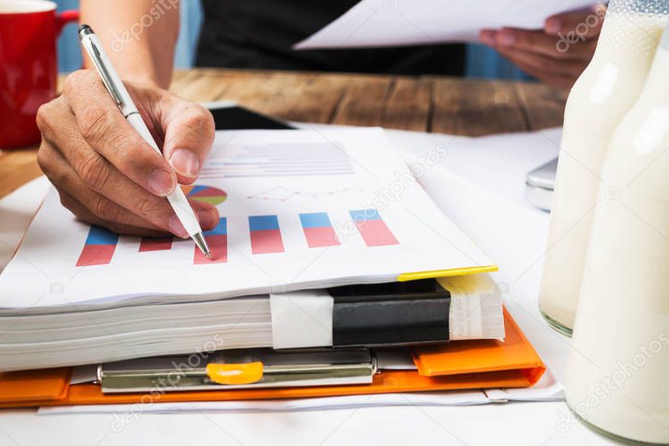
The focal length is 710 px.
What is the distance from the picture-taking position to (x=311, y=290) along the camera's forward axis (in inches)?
17.6

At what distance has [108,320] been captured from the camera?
0.43 metres

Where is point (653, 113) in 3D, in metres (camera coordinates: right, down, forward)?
(0.16, -0.06, 0.36)

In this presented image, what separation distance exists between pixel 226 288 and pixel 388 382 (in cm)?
12

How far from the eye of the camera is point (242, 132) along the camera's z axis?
2.67 ft

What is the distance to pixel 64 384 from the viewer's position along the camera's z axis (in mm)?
432

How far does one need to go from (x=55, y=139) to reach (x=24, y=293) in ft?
0.62

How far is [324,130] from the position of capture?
90 cm

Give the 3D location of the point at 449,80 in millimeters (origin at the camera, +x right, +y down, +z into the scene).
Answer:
(217, -267, 1348)

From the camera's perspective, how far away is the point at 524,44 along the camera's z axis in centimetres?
95

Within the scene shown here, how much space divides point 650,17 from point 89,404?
42 centimetres

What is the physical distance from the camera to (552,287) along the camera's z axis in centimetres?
52

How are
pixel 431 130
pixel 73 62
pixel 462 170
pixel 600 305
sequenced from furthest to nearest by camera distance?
pixel 73 62, pixel 431 130, pixel 462 170, pixel 600 305

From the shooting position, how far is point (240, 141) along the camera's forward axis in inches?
30.8

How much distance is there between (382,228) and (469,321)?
115 mm

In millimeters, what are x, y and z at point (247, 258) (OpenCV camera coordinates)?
(-59, 24, 485)

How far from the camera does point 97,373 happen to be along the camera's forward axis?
17.1 inches

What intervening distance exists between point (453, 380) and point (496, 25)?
59cm

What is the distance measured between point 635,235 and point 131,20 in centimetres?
74

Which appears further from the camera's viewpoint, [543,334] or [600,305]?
[543,334]

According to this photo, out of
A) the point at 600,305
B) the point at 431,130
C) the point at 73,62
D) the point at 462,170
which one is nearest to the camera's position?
the point at 600,305

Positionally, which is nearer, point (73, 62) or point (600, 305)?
point (600, 305)

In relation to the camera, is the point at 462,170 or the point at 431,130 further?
the point at 431,130
